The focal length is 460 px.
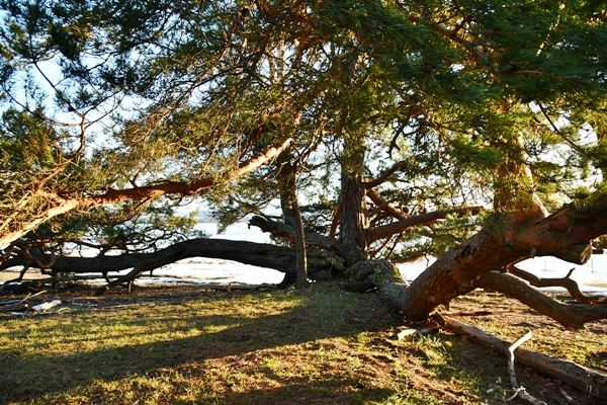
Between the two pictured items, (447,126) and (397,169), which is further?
(397,169)

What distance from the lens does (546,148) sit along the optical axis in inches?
126

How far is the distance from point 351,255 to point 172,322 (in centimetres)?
418

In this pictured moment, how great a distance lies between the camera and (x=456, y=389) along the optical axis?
380cm

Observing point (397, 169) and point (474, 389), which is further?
point (397, 169)

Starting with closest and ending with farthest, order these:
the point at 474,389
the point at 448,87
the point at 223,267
the point at 448,87
the point at 474,389
the point at 223,267

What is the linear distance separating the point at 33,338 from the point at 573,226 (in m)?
5.22

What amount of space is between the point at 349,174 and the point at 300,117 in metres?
2.82

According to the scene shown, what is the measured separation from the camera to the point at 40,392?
3.47m

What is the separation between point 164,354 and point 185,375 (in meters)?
0.58

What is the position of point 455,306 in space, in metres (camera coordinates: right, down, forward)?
(2.48, 1.69, 7.50)

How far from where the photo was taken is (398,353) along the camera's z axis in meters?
4.55

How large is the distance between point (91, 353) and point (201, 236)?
563 centimetres

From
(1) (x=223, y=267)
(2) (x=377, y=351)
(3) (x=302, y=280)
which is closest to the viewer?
(2) (x=377, y=351)

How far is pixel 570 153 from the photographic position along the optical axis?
303cm

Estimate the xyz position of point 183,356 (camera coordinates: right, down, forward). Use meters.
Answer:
(-1.09, 1.40, 4.17)

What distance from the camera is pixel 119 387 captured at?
350 centimetres

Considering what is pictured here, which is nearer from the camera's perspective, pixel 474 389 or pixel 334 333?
pixel 474 389

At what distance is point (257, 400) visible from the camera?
3352mm

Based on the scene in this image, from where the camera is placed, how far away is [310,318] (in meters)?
5.55

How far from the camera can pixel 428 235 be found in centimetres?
471

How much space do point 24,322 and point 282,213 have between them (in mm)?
4860

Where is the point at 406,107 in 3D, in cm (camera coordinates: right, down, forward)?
(75, -69, 338)
